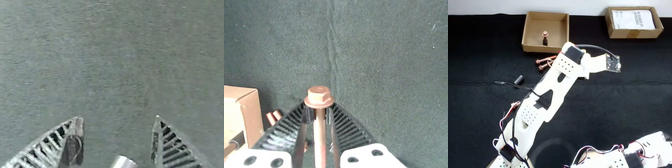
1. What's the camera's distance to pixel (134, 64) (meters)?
0.229
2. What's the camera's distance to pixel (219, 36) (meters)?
0.240
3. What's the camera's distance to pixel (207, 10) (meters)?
0.256
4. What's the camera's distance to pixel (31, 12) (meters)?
0.269
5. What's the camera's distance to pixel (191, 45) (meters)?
0.236
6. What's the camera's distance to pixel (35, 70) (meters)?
0.232
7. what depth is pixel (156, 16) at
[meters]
0.256
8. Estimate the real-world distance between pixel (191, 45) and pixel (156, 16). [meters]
0.041
